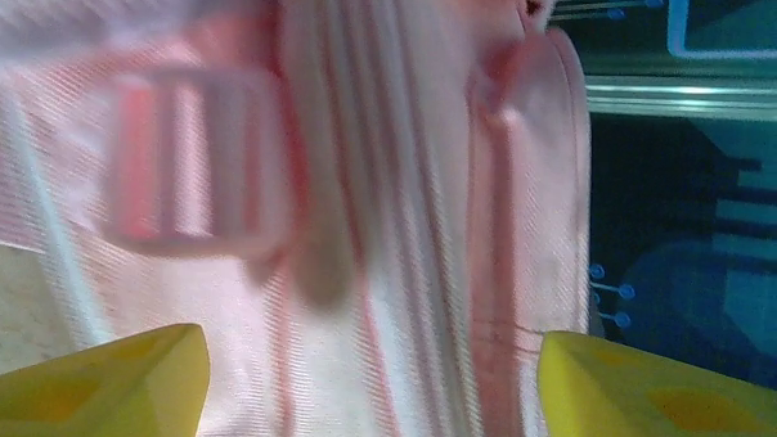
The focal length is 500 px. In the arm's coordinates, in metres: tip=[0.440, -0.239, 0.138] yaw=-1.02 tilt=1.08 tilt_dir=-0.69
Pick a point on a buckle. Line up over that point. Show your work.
Buckle: pixel (198, 166)
Where the gripper would land: (34, 246)
Gap right in the picture ≈ 0.000 m
Gap up in the picture ≈ 0.032 m
Picture right, in the arm's axes = (cos(yaw), sin(yaw)) = (cos(-1.02), sin(-1.02)) = (0.523, -0.852)
Picture up, in the arm's axes = (-sin(yaw), cos(yaw)) = (0.852, 0.523)
Move = gap right × picture right + gap up × picture up = 0.000 × (0.523, -0.852) + 0.032 × (0.852, 0.523) = (0.027, 0.017) m
Target = tip + move = (0.440, -0.239) + (0.027, 0.017) = (0.467, -0.222) m
Distance to move = √(0.027² + 0.017²) = 0.032 m
Lined up before moving (within 0.02 m)? 0.032 ≥ 0.02, so no
